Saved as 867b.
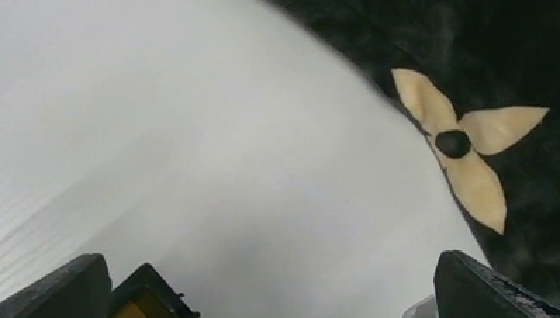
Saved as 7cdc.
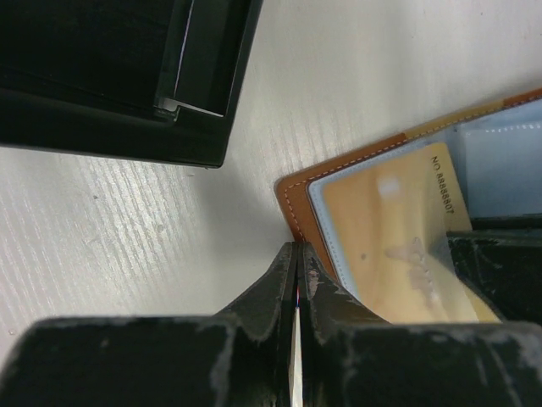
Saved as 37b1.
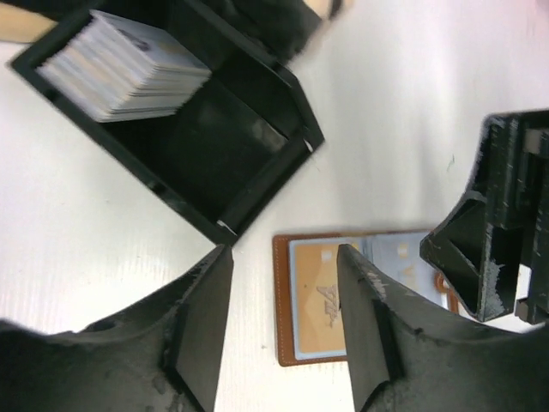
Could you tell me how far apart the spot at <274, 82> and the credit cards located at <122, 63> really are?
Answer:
Around 4.0 inches
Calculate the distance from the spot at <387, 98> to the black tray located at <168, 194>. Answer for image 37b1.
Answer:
Around 8.7 inches
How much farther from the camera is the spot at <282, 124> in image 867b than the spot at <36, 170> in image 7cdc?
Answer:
13.7 inches
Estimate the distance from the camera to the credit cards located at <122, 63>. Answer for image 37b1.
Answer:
Around 9.6 inches
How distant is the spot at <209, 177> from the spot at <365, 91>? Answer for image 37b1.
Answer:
Around 6.4 inches
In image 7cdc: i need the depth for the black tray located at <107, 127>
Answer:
Around 3.2 inches
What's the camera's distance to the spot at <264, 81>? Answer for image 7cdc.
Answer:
Around 5.3 inches
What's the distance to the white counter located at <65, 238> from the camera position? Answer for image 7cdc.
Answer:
Around 5.4 inches
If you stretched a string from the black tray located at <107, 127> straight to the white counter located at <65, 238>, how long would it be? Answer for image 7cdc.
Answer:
Around 3.0 inches
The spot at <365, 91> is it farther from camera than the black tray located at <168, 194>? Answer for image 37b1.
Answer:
Yep
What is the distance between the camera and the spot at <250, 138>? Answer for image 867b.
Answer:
Around 18.3 inches
